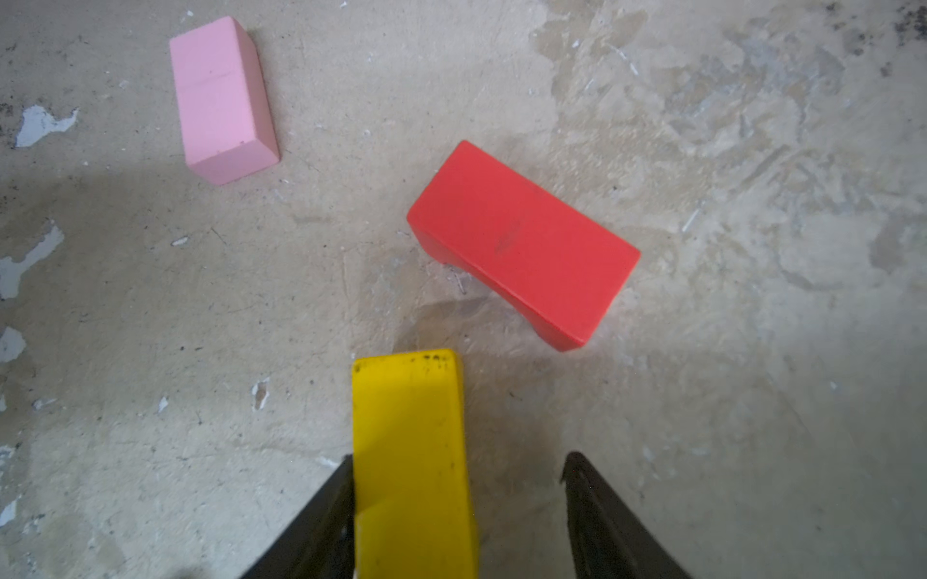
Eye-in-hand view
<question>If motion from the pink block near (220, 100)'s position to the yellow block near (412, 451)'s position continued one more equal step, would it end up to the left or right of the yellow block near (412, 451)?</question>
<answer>right</answer>
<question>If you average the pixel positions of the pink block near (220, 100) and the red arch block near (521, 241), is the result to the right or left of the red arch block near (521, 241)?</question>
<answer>left</answer>
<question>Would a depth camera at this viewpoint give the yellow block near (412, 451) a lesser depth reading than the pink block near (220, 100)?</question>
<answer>yes</answer>
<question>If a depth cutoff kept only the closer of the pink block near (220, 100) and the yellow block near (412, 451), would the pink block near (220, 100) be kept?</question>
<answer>no</answer>
